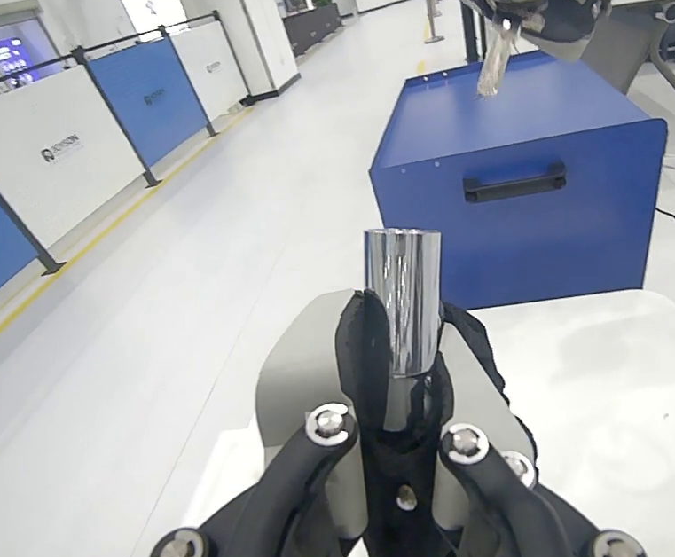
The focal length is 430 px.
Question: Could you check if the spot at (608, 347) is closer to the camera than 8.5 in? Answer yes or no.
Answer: No

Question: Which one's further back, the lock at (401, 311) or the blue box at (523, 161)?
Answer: blue box

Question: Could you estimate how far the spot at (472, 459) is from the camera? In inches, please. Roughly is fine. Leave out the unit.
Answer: 3

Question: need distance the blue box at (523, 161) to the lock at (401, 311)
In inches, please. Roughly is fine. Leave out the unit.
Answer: 22

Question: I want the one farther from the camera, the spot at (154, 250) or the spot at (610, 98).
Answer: spot at (154, 250)

